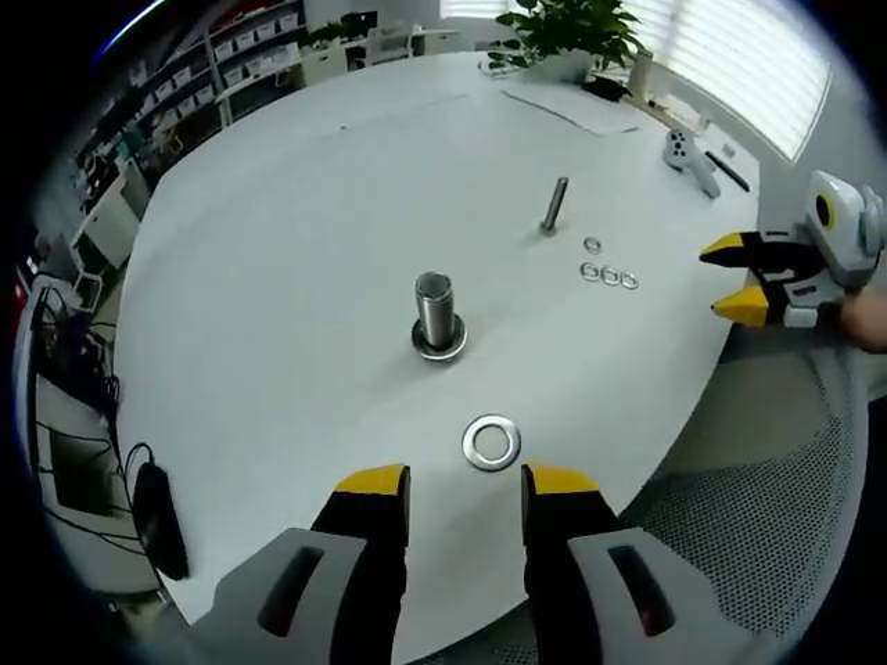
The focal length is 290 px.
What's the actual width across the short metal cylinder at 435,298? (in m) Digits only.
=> 0.018
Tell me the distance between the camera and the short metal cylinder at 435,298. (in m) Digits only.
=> 0.141
